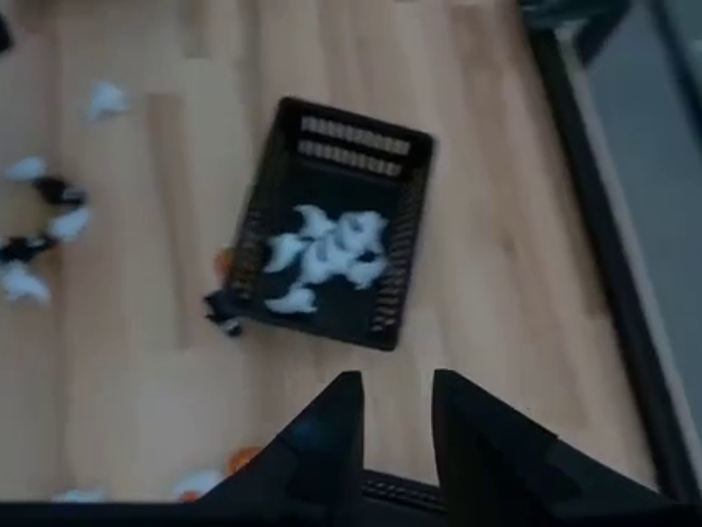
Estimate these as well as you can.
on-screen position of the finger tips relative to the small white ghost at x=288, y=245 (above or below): Below.
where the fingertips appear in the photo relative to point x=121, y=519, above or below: Above.
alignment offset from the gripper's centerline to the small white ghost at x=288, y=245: Left: 2.0 inches; down: 1.7 inches.
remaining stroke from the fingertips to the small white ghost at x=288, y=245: 10.7 inches.
